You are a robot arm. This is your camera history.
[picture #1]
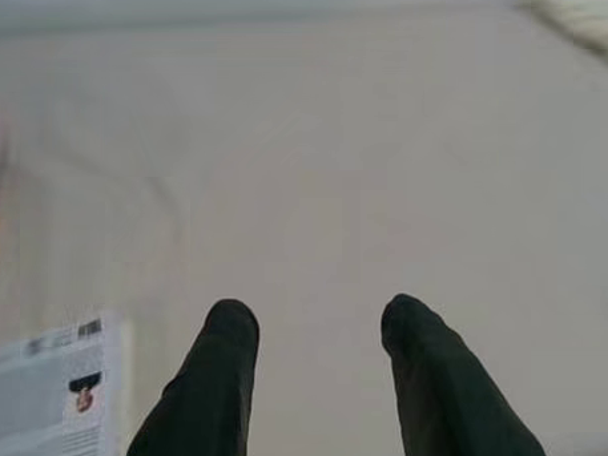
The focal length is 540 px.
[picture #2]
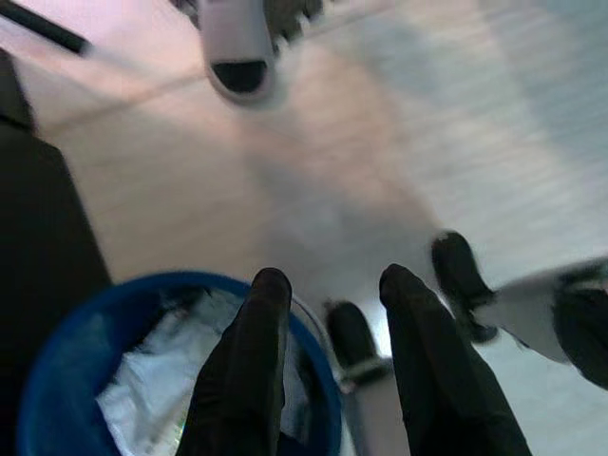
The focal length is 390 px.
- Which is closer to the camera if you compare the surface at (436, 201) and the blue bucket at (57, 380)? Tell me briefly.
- The blue bucket at (57, 380), I think.
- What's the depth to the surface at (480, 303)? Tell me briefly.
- I'd say 56.4 cm.
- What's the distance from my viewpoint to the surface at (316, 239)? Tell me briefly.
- Approximately 63.4 cm.
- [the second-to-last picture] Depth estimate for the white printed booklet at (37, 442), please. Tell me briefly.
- 38.9 cm, roughly.
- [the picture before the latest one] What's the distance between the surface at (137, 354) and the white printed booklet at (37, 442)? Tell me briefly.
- Best guess: 10.0 cm.
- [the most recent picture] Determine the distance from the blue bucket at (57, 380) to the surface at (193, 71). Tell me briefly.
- I get 49.8 cm.
